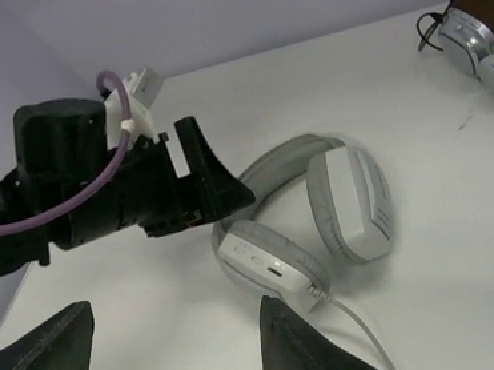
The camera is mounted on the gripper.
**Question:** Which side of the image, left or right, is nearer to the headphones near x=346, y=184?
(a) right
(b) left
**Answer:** a

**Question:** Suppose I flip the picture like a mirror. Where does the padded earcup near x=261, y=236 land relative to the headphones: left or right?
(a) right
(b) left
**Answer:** a

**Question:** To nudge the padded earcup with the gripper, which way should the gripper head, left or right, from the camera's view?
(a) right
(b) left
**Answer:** a

